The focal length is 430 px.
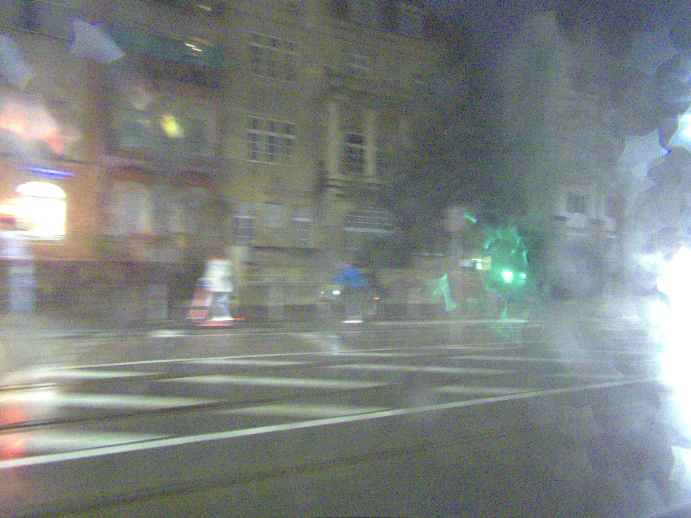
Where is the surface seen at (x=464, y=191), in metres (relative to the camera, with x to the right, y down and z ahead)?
(4.89, -2.68, 17.28)

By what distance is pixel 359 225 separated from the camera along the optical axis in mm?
20898

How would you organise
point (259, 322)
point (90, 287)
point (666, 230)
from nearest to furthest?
point (259, 322), point (90, 287), point (666, 230)

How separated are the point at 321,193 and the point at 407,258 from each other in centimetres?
518

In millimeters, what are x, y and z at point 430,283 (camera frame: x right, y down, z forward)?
(3533, 966, 17451)

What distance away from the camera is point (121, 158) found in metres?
17.0

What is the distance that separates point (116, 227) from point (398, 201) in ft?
39.8

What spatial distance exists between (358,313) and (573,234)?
23.0 metres

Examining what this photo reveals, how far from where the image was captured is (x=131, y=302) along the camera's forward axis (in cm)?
1347

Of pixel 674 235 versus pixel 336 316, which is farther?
pixel 674 235

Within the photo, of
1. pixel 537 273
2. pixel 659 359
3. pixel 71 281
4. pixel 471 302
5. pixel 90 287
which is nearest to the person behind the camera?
pixel 659 359

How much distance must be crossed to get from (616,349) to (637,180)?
2942 centimetres

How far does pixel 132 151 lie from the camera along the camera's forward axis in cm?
1887

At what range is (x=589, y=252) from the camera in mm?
29134

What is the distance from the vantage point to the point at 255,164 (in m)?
20.8

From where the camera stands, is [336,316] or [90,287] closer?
[336,316]

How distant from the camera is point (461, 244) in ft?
67.0

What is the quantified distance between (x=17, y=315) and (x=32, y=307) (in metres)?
2.22

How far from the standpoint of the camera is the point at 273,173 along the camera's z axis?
21076 millimetres

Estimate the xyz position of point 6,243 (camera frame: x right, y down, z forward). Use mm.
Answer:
(-11967, -538, 15619)

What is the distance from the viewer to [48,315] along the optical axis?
1143 cm

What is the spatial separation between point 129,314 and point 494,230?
13.0 m

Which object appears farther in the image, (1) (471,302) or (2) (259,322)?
(1) (471,302)
